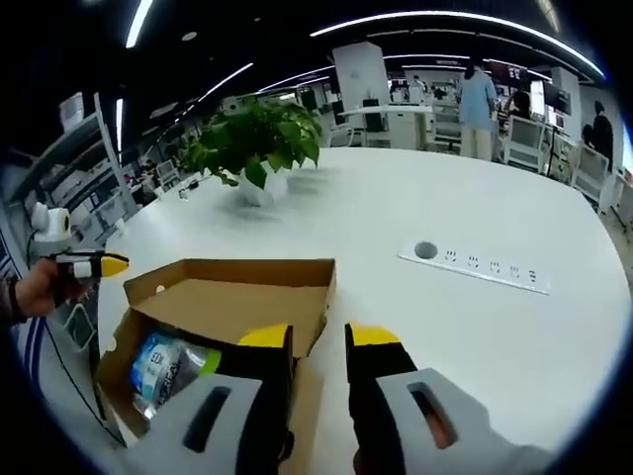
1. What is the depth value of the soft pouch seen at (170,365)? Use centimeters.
15.6 centimeters
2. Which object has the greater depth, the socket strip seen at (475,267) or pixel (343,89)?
Pixel (343,89)
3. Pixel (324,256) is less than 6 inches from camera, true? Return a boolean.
False
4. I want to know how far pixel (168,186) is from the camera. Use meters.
3.975 meters
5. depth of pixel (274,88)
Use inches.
188.1 inches
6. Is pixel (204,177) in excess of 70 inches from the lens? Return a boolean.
False
